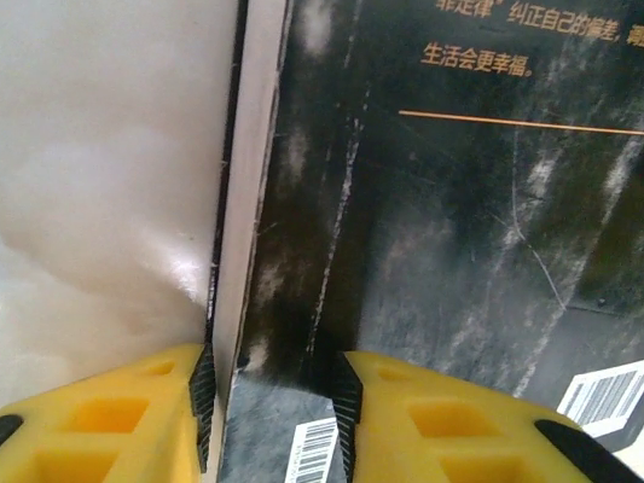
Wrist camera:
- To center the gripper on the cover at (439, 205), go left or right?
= right
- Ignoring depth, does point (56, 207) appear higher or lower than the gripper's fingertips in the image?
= higher
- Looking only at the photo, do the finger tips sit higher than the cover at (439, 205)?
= no
